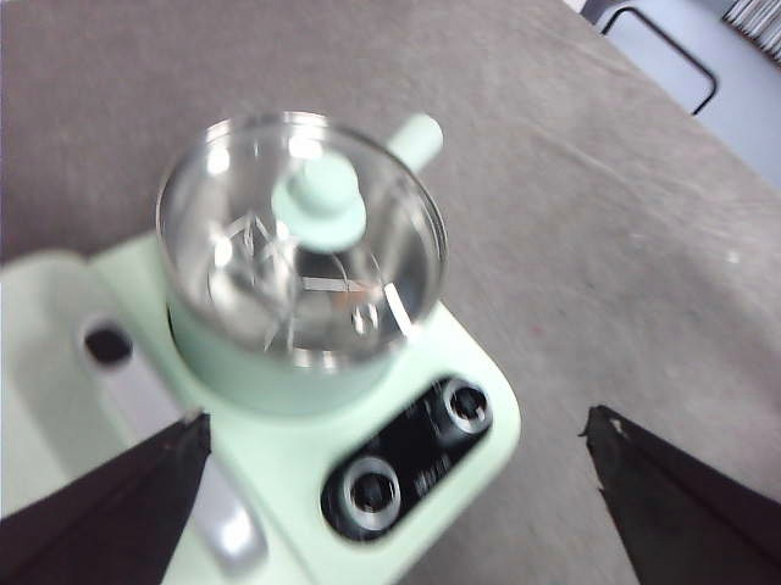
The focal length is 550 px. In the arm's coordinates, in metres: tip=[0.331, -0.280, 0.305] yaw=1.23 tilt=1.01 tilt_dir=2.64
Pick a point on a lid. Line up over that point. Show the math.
Lid: pixel (302, 237)
Spot straight below the gripper: (305, 574)
Offset right in the image ~ -0.025 m
Offset up in the image ~ 0.136 m
Image right, in the arm's axes = (cos(yaw), sin(yaw)) = (cos(1.23), sin(1.23)) = (0.334, 0.942)
Image up, in the arm's axes = (-sin(yaw), cos(yaw)) = (-0.942, 0.334)
Move = offset right * image right + offset up * image up = -0.025 * (0.334, 0.942) + 0.136 * (-0.942, 0.334) = (-0.136, 0.022) m
Goal = tip + move = (0.331, -0.280) + (-0.136, 0.022) = (0.195, -0.258) m
Distance to move = sqrt((-0.136)**2 + 0.022**2) = 0.138 m
Lined up to begin with (within 0.02 m)? 0.138 >= 0.02, so no
